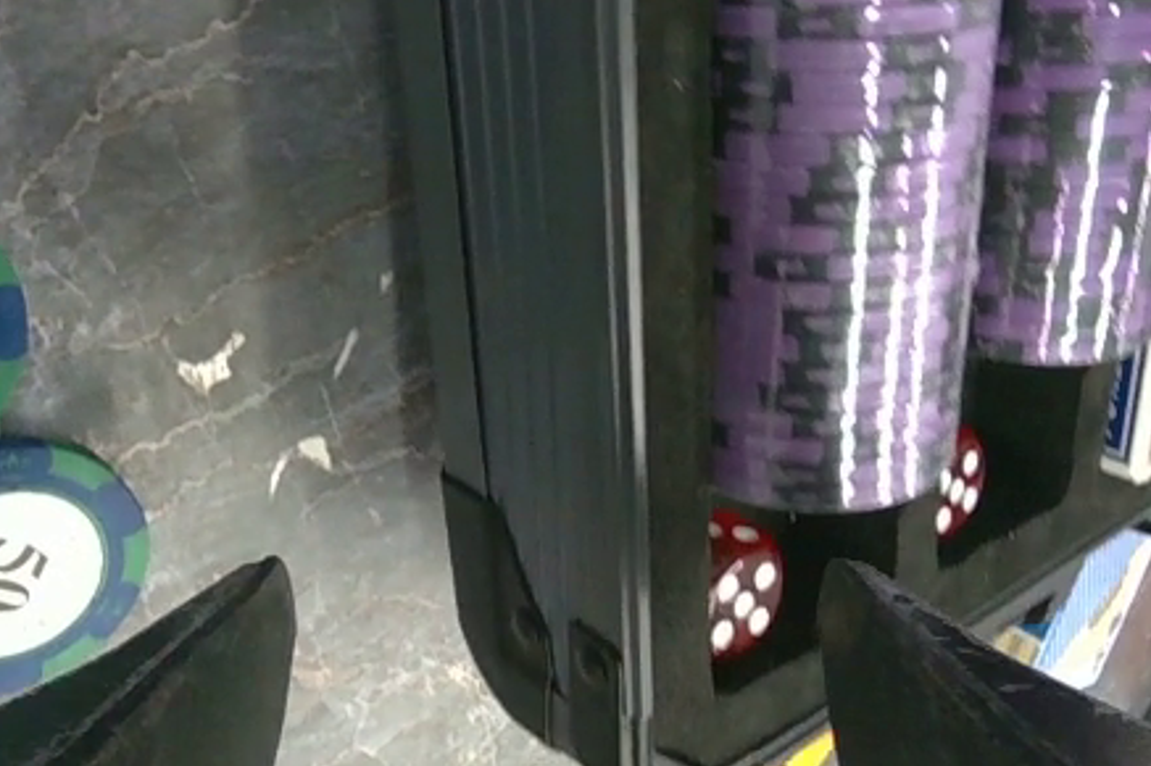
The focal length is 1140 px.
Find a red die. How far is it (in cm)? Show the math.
Pixel: (965, 511)
Endpoints: (956, 529), (969, 427)
Apparent span = √((969 − 956)² + (529 − 427)²) = 103 px
Real span ≈ 1.8 cm
Distance from the camera = focal length × real span ÷ apparent span = 1140 × 1.8 ÷ 103 = 19.9 cm
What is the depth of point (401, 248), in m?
0.182
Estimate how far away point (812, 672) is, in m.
0.188
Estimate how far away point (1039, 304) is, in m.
0.168
